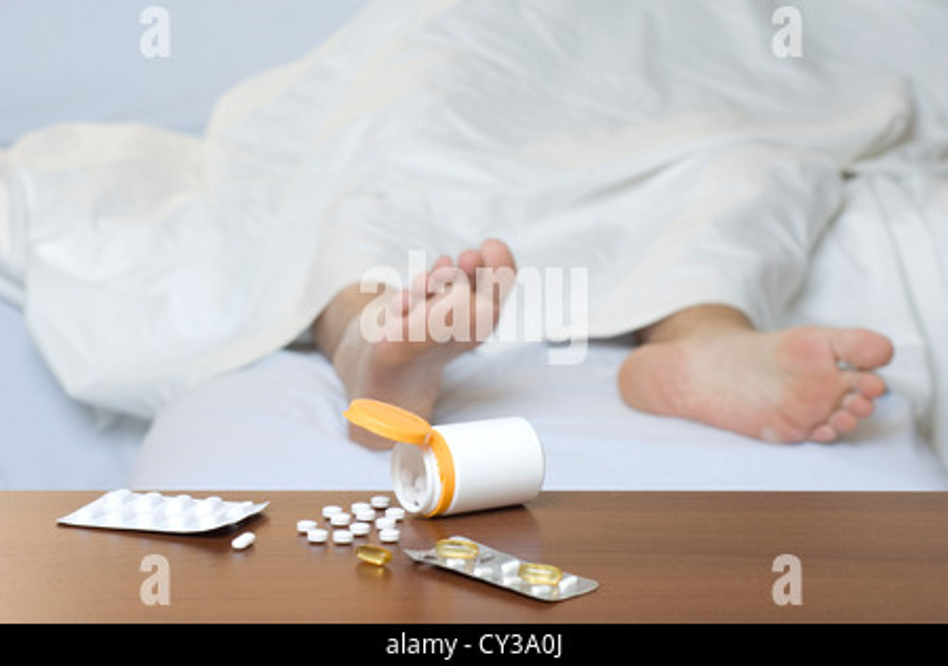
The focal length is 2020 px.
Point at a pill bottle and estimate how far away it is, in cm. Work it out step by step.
Position in the image: (456, 460)
Endpoints: (346, 416), (542, 479)
Size in pixels = sqrt((542 - 346)^2 + (479 - 416)^2) = 206 px
Real size ≈ 8.8 cm
Depth = focal length * real size / size in pixels = 2020 * 8.8 / 206 = 86.3 cm
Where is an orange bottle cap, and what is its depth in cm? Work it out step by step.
Position in the image: (388, 422)
Endpoints: (348, 409), (428, 435)
Size in pixels = sqrt((428 - 348)^2 + (435 - 409)^2) = 84 px
Real size ≈ 3.6 cm
Depth = focal length * real size / size in pixels = 2020 * 3.6 / 84 = 86.6 cm
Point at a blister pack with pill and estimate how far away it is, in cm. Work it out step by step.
Position in the image: (161, 513)
Endpoints: (57, 521), (266, 506)
Size in pixels = sqrt((266 - 57)^2 + (521 - 506)^2) = 210 px
Real size ≈ 8.7 cm
Depth = focal length * real size / size in pixels = 2020 * 8.7 / 210 = 83.7 cm
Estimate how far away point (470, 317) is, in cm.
120.6
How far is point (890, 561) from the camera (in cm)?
79.2
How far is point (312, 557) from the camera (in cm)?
80.0
